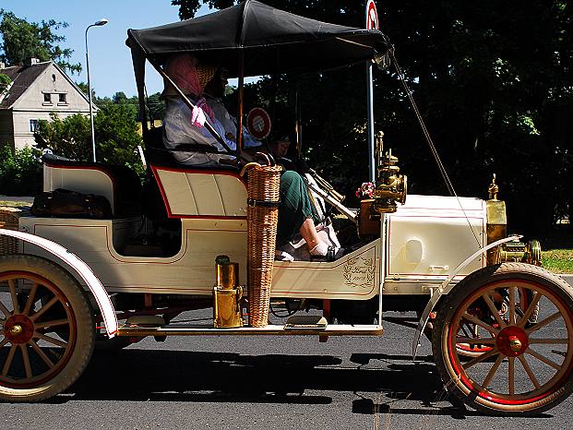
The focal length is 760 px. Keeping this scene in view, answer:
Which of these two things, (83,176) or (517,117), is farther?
(517,117)

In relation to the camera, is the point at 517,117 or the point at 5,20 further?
the point at 5,20

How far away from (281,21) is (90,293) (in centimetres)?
215

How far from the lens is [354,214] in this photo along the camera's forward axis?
208 inches

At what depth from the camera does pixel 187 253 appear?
480cm

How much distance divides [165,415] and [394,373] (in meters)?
1.82

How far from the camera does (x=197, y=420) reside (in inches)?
175

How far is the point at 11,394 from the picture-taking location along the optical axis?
461cm

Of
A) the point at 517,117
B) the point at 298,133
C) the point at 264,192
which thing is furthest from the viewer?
the point at 517,117

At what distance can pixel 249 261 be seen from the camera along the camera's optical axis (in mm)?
4578

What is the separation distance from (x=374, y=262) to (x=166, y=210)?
4.40 feet

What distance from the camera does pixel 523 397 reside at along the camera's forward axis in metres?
4.48

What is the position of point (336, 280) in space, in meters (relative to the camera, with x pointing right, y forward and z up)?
(0.31, 4.72, -0.40)

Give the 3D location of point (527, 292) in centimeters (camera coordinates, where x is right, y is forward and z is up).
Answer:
(150, 474, -48)

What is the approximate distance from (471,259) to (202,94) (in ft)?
6.77

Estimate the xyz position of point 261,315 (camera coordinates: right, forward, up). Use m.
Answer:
(-0.15, 4.61, -0.61)

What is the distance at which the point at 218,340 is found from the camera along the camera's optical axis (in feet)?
21.5

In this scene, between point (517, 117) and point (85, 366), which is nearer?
point (85, 366)

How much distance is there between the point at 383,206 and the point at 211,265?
115cm

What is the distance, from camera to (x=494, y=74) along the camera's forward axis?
42.3 feet

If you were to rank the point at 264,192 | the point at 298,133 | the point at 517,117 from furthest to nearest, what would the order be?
the point at 517,117 > the point at 298,133 > the point at 264,192

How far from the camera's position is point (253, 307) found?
459cm

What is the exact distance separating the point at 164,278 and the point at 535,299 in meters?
2.27
